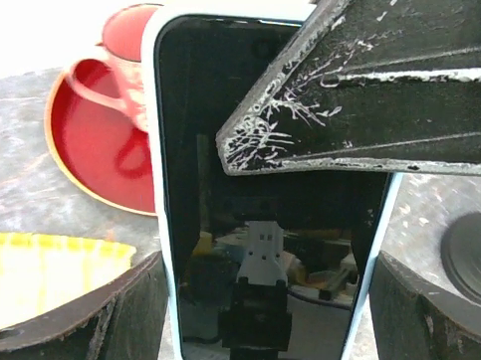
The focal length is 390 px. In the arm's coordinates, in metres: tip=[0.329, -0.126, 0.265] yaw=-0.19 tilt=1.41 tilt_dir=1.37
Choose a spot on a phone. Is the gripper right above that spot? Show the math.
Phone: at (271, 255)
Where the gripper would land: (271, 260)
Error right in the picture ≈ 0.000 m
Error up in the picture ≈ -0.004 m
Picture right, in the arm's axes = (cos(yaw), sin(yaw)) = (cos(-0.19), sin(-0.19)) = (0.982, -0.189)
Picture up, in the arm's axes = (-sin(yaw), cos(yaw)) = (0.189, 0.982)
Move = error right × picture right + error up × picture up = 0.000 × (0.982, -0.189) + (-0.004) × (0.189, 0.982) = (-0.001, -0.004) m
Target = tip + move = (0.329, -0.126) + (-0.001, -0.004) = (0.328, -0.130) m
Distance to move = √((-0.001)² + (-0.004)²) = 0.004 m
Lined up (within 0.02 m)? 0.004 < 0.02, so yes
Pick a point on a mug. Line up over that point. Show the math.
Mug: at (118, 51)
Where the gripper would land: (271, 260)
Error right in the picture ≈ -0.141 m
Error up in the picture ≈ 0.257 m
Picture right, in the arm's axes = (cos(yaw), sin(yaw)) = (cos(-0.19), sin(-0.19)) = (0.982, -0.189)
Picture up, in the arm's axes = (-sin(yaw), cos(yaw)) = (0.189, 0.982)
Move = error right × picture right + error up × picture up = -0.141 × (0.982, -0.189) + 0.257 × (0.189, 0.982) = (-0.090, 0.279) m
Target = tip + move = (0.329, -0.126) + (-0.090, 0.279) = (0.239, 0.153) m
Distance to move = √((-0.090)² + 0.279²) = 0.293 m
Already lined up (within 0.02 m)? 0.293 ≥ 0.02, so no
